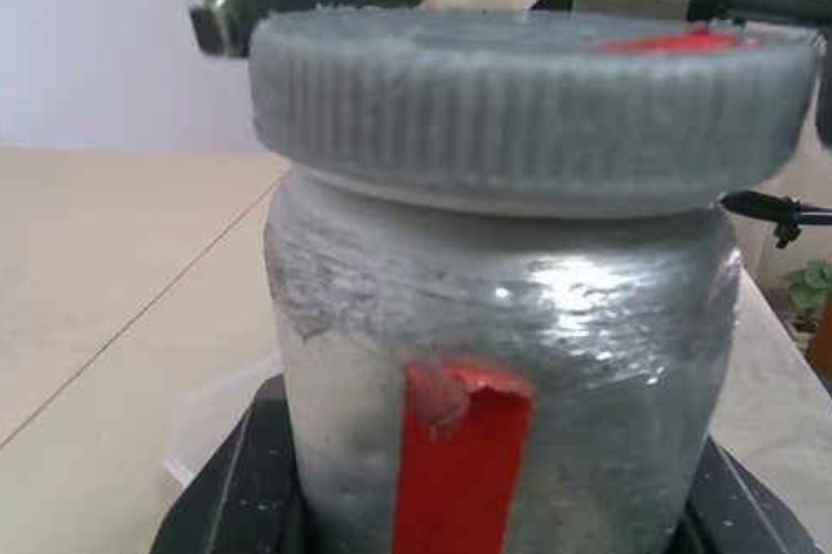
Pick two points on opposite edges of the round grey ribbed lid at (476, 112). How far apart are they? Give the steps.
Real span ≈ 4.6 cm
Edge pixels: (255, 107), (801, 121)
Apparent span = √((801 − 255)² + (121 − 107)²) = 546 px
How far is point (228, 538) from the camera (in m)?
0.061
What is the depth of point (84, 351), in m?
0.336
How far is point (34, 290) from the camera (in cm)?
40.2
